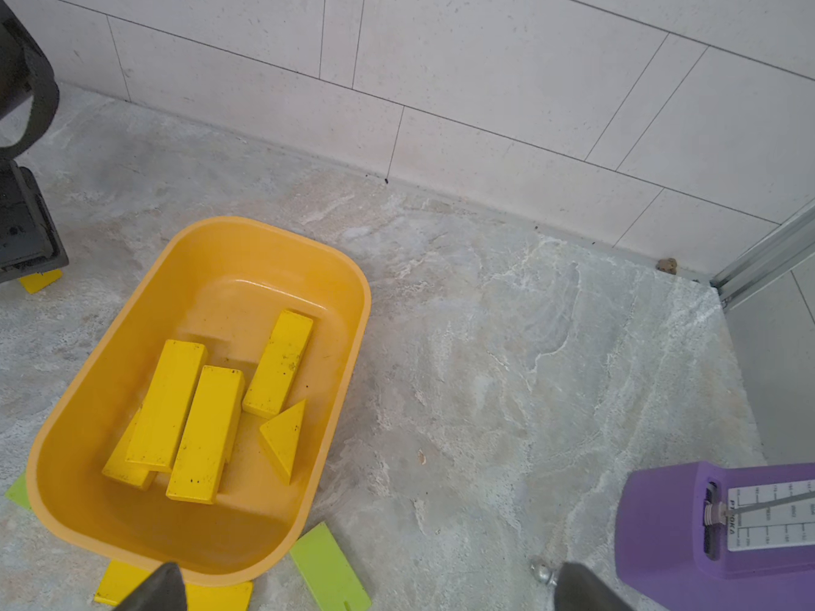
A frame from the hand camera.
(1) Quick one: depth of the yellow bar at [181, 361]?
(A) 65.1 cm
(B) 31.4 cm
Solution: (B) 31.4 cm
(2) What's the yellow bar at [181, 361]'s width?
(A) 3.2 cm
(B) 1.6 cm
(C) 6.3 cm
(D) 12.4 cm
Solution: (A) 3.2 cm
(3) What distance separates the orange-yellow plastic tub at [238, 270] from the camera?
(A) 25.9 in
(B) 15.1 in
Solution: (B) 15.1 in
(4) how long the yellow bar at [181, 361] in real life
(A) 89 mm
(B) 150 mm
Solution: (A) 89 mm
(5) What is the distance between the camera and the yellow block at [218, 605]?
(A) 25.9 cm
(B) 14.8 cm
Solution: (A) 25.9 cm
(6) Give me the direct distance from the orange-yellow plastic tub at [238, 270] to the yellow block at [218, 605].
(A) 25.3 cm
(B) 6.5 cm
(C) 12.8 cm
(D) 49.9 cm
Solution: (A) 25.3 cm
